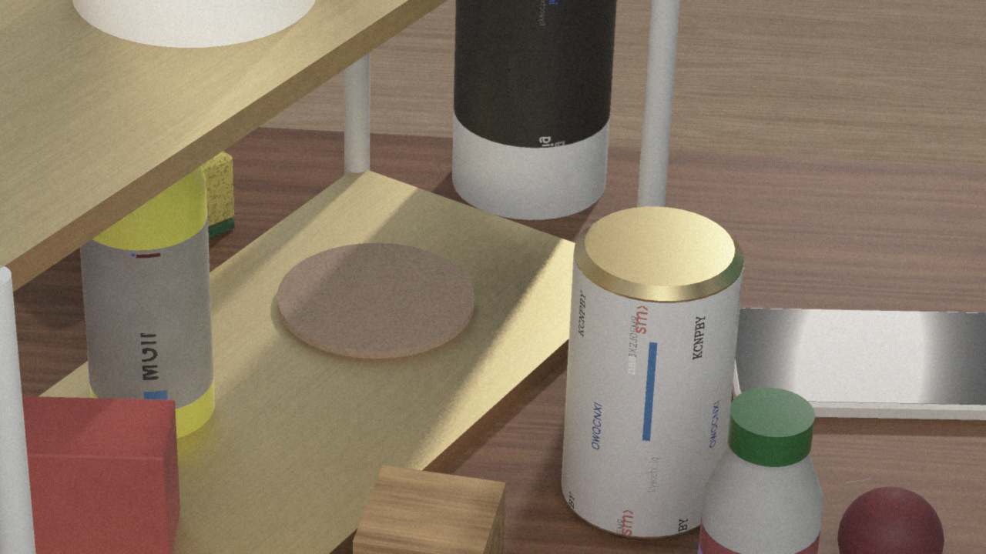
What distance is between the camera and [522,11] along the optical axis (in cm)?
118.6

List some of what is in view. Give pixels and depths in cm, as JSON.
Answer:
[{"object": "can", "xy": [648, 368], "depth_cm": 99.1}]

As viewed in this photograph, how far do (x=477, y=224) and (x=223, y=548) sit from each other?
10.44 inches

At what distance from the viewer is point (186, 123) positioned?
850 mm

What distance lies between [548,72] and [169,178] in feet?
1.298

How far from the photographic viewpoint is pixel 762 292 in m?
1.198

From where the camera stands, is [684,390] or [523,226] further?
[523,226]

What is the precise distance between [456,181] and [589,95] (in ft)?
0.282

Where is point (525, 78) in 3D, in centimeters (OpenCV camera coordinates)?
(1.5, -9.3, 120.4)

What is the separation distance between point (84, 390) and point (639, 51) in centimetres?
193.5

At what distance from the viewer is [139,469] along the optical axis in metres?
0.972

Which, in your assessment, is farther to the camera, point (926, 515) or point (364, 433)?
point (364, 433)

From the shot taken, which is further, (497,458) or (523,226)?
(523,226)

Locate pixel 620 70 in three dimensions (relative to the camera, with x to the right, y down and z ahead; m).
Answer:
(0.145, -0.235, 2.937)

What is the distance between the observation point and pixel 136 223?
1012 mm

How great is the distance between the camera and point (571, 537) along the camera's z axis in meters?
1.041

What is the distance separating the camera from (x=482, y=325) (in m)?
1.149

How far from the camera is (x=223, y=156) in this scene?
1208 mm
